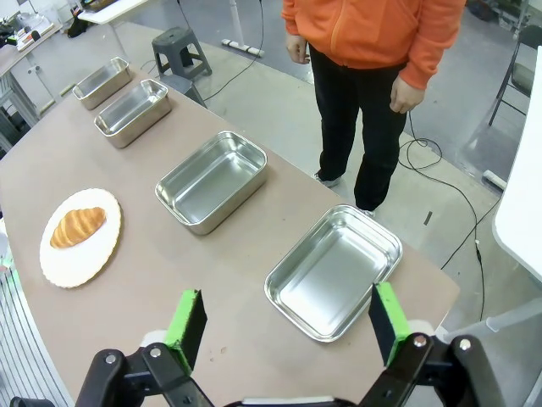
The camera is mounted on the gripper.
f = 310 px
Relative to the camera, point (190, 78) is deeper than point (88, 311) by one hundred seventy-six centimetres.
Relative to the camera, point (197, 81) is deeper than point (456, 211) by eighty-six centimetres.
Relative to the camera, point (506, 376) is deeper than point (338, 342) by fifty-four centimetres.
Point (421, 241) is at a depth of one hundred thirty-six centimetres.
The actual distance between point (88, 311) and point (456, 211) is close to one hundred sixty-three centimetres.
